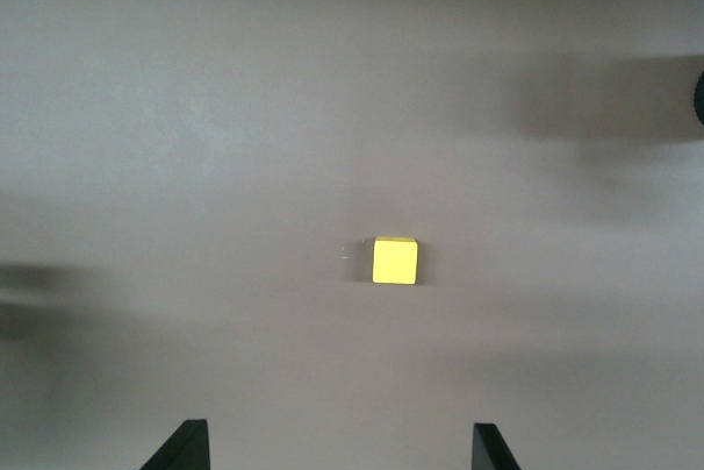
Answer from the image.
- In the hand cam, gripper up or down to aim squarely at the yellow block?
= up
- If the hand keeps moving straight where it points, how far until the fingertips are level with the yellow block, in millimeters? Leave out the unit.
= 362
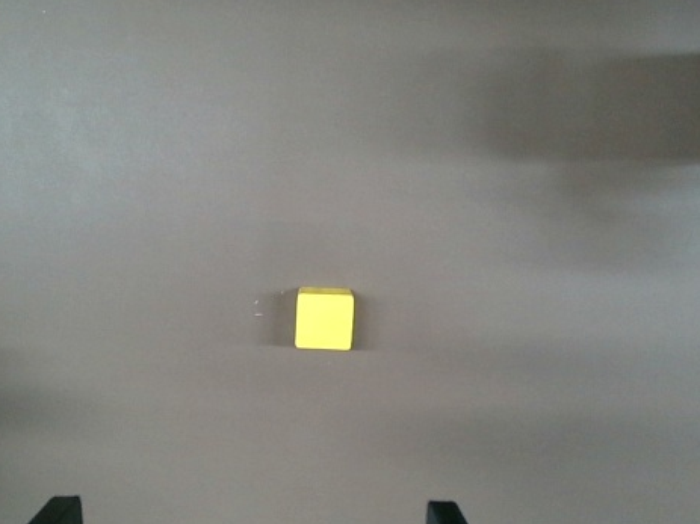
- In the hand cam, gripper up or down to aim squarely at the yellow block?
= up
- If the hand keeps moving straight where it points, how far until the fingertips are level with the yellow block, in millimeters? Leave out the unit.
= 355
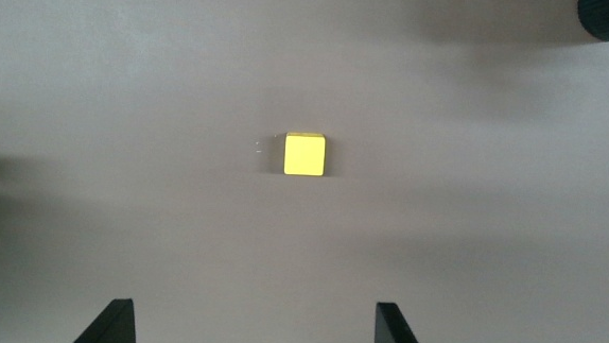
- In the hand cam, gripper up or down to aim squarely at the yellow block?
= up
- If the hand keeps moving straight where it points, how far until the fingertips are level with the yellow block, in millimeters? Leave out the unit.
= 362
